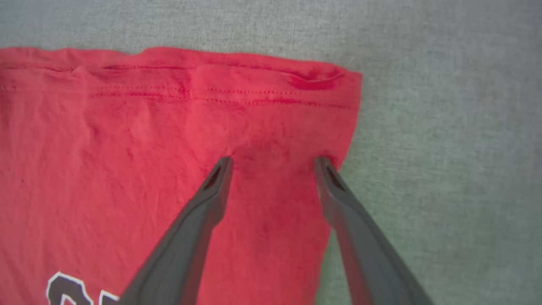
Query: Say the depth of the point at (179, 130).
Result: Roughly 13.8 cm
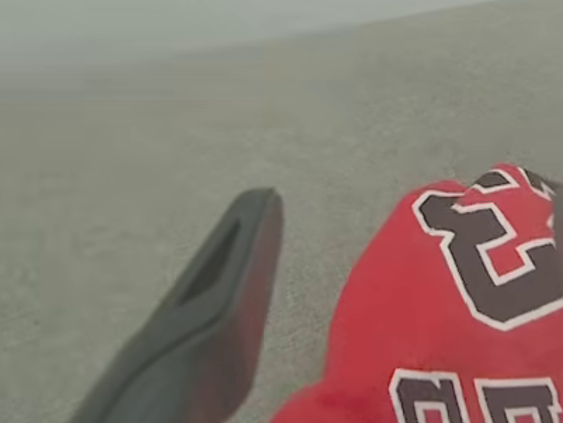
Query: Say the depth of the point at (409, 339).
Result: Roughly 22.5 cm
